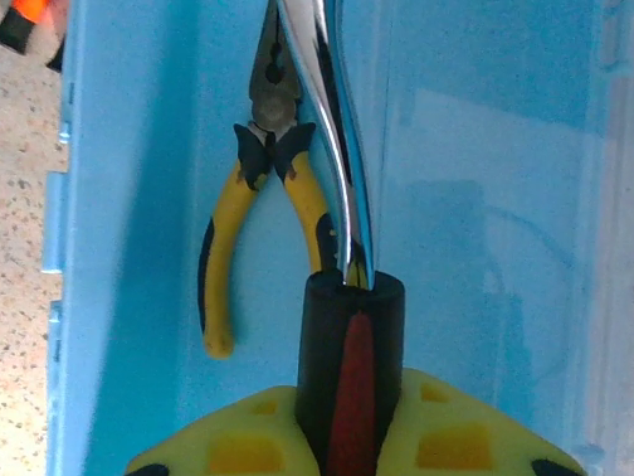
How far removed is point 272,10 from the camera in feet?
0.663

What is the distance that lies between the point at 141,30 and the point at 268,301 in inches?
4.53

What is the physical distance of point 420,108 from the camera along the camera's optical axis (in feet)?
0.644

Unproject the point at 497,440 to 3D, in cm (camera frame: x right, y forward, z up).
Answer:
(2.5, 6.7, -2.8)

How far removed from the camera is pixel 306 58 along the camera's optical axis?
67mm

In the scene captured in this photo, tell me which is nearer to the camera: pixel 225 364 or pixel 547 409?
pixel 547 409

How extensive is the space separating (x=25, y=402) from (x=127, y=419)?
0.288ft

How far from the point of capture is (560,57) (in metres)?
0.185

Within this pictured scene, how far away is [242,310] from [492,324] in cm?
10.4

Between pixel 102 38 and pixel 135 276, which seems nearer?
pixel 102 38

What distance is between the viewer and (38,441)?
243 millimetres

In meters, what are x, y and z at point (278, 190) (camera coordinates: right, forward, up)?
(-0.016, 0.208, 0.020)

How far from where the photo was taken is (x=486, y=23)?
0.189 metres

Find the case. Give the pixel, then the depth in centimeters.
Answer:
[502, 169], 19.1 centimeters

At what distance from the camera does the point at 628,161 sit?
0.595 feet

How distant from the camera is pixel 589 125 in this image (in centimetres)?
18.4

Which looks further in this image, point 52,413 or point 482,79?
point 482,79

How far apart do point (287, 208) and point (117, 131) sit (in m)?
0.072
